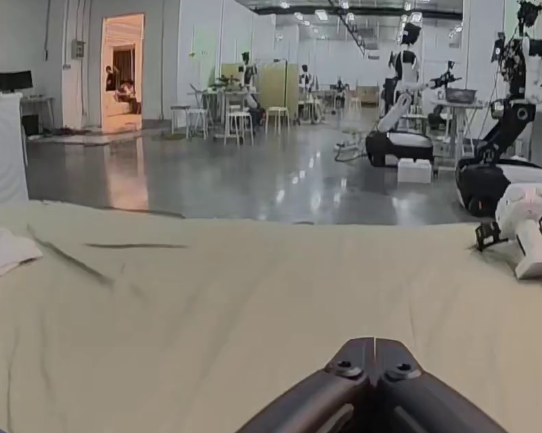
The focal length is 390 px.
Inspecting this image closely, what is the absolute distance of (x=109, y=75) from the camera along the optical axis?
7.046 meters

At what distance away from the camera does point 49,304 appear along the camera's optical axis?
0.625 metres

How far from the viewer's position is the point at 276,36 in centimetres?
681.4

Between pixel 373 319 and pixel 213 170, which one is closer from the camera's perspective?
pixel 373 319

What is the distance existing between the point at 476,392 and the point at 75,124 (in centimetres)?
785.6

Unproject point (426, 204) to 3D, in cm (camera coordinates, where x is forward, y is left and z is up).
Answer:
(267.4, -112.2, 7.6)

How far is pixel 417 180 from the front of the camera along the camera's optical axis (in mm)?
3273

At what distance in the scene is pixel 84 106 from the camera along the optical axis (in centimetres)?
710.2

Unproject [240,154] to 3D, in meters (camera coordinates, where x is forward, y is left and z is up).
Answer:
(4.772, 0.387, 0.747)

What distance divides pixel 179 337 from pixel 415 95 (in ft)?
12.429

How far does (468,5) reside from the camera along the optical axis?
464.8 centimetres

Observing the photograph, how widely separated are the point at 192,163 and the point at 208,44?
3799 mm

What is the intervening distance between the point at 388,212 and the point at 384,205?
154 millimetres

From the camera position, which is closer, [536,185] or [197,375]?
[197,375]

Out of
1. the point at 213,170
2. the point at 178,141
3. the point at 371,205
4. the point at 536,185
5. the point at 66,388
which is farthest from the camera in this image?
the point at 178,141

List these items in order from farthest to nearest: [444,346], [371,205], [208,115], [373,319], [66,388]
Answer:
[208,115], [371,205], [373,319], [444,346], [66,388]

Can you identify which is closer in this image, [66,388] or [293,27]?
[66,388]

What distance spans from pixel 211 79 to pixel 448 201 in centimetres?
571.3

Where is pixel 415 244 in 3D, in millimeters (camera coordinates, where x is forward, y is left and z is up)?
(840, -322, -67)

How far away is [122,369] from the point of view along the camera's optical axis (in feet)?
1.585

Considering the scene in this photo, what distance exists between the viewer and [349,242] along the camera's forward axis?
872 mm

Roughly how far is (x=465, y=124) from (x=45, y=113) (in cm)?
705.6

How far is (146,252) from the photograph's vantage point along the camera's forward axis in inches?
33.47
